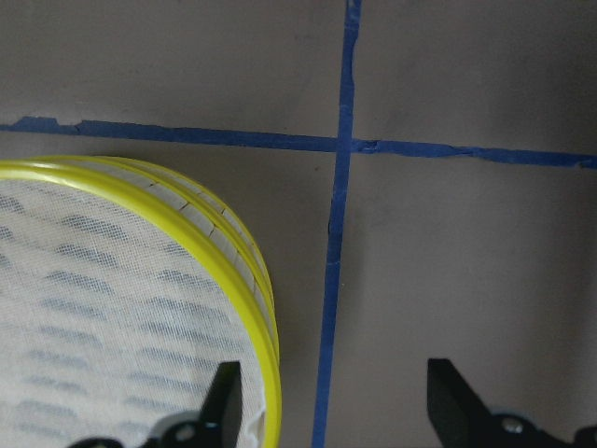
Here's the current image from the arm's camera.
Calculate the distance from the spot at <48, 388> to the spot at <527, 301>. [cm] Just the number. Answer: 32.4
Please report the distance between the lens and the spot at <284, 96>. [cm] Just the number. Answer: 29.2
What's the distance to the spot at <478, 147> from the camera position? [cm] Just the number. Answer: 30.9
